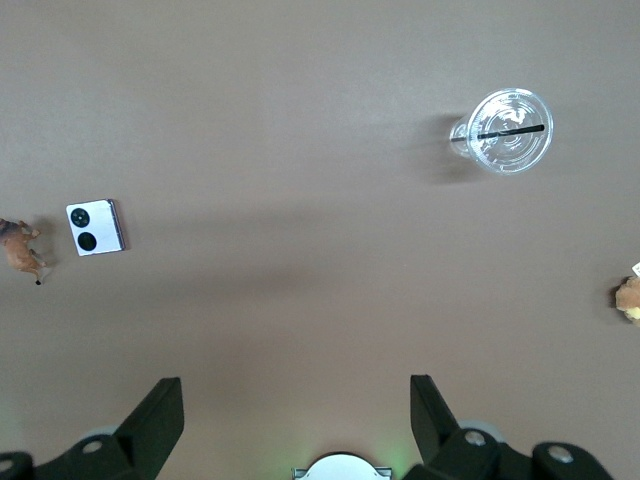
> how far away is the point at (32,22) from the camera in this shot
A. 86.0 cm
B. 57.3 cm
B
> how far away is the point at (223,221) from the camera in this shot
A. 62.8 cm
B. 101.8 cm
A
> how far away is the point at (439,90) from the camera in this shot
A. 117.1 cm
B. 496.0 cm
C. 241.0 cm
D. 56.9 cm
D
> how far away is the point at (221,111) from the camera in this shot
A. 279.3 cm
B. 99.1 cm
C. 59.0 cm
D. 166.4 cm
C
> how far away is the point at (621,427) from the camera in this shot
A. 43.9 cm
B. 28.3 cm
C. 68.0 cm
C
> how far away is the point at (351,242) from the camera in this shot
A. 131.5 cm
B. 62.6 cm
B
